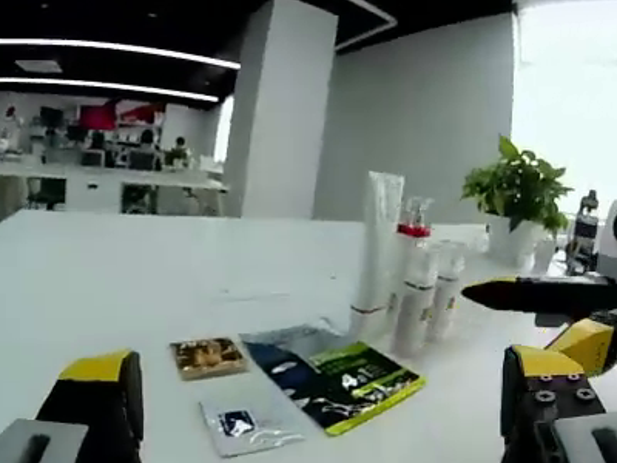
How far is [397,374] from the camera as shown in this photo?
285mm

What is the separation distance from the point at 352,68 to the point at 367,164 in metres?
1.21

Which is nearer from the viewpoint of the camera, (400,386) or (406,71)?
(400,386)

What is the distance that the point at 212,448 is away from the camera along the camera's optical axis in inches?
7.01

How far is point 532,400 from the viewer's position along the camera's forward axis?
65 millimetres

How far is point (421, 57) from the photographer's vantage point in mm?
2601

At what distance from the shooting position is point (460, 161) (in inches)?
92.07

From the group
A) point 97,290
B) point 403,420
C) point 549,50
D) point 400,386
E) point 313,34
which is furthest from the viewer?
point 313,34

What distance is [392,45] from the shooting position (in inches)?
113.43

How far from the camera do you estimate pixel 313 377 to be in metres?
0.28

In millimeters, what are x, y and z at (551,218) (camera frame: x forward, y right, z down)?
(788, 731, -23)

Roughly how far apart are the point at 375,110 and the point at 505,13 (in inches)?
64.00

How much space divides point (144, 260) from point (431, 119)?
8.652 feet

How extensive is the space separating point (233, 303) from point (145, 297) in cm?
11.8

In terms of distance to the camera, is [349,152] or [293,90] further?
[349,152]

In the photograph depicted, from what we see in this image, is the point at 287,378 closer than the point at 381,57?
Yes

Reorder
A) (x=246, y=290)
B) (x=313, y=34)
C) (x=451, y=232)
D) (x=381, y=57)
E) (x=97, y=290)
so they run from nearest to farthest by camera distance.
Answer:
(x=97, y=290) < (x=246, y=290) < (x=451, y=232) < (x=313, y=34) < (x=381, y=57)

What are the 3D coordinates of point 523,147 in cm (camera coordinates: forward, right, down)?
(194.5, 156.5, -57.8)

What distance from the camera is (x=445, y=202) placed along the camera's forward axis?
2.46 m

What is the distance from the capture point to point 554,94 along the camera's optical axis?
169.8 centimetres

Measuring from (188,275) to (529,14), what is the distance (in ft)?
9.55

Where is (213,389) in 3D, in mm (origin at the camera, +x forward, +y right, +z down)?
(243, -79, 133)

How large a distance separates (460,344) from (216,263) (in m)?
0.42
